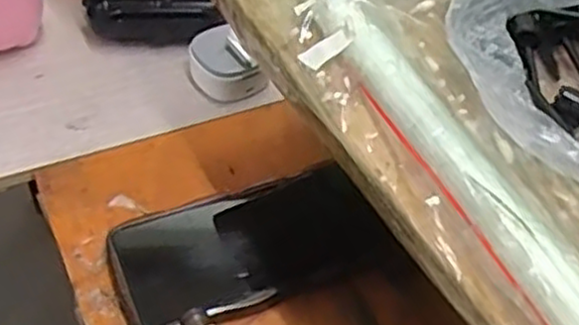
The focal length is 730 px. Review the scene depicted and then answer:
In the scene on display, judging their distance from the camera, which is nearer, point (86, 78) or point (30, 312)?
point (86, 78)

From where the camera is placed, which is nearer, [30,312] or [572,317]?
[572,317]

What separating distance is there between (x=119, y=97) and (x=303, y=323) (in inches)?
8.60

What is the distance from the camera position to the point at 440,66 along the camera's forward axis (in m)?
0.342

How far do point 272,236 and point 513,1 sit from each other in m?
0.193

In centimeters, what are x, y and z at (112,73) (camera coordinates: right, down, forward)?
(-12.9, -6.5, 54.1)

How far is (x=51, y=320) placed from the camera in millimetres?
1234

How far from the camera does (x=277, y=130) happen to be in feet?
1.670

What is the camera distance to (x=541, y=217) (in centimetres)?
27.7

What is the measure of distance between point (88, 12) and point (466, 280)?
39.4 cm

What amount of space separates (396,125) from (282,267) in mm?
144

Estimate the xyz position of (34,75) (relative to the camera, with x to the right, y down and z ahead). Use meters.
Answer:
(-0.184, -0.063, 0.533)

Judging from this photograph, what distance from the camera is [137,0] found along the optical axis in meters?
0.578

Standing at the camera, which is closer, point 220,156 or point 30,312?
point 220,156

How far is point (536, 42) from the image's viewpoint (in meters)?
0.359

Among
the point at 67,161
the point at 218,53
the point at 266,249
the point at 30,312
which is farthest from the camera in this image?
the point at 30,312

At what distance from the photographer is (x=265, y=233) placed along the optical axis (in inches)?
17.23

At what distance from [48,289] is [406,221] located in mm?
1091

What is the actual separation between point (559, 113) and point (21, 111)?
0.352m

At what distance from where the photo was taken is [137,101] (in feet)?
1.703

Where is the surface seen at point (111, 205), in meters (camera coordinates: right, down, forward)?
(-0.109, 0.026, 0.451)

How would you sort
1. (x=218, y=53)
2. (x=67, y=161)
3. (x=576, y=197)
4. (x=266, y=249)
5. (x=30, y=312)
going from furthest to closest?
(x=30, y=312), (x=218, y=53), (x=67, y=161), (x=266, y=249), (x=576, y=197)

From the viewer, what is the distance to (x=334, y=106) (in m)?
0.334
